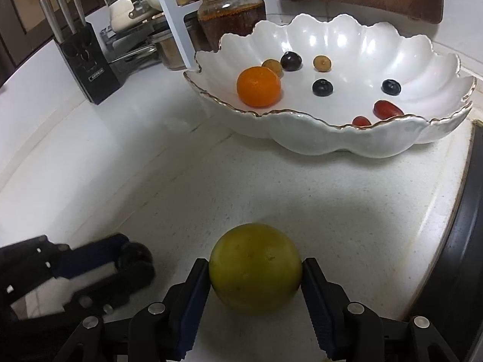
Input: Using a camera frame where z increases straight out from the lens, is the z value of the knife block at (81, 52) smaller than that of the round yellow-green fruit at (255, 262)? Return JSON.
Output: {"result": "no"}
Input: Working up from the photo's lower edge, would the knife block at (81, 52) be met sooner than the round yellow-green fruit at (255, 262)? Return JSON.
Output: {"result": "no"}
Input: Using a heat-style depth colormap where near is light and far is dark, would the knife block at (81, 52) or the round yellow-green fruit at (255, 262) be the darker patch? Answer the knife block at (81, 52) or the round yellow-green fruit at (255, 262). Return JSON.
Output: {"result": "the knife block"}
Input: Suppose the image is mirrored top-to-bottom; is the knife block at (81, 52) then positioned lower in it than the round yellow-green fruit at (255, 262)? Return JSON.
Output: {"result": "yes"}
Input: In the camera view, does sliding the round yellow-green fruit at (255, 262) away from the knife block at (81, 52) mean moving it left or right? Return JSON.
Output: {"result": "right"}
